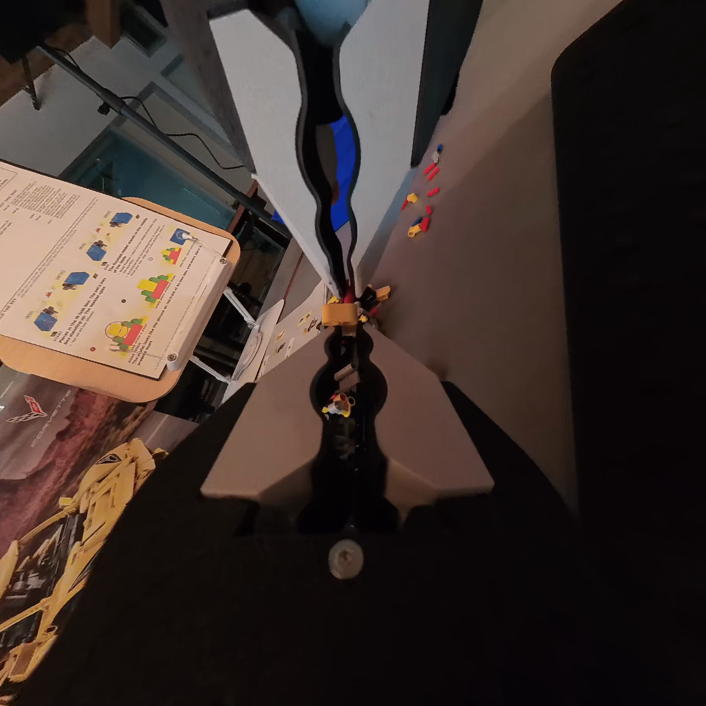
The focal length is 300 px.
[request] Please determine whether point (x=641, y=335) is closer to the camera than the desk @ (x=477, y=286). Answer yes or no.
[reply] Yes
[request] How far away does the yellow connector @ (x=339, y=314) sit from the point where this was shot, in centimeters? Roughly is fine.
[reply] 12
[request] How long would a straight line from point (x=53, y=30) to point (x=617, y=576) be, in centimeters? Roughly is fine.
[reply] 108
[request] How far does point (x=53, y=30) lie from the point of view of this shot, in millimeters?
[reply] 580
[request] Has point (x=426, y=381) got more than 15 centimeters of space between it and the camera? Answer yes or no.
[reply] No
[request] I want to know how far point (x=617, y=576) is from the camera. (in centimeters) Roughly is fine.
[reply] 9
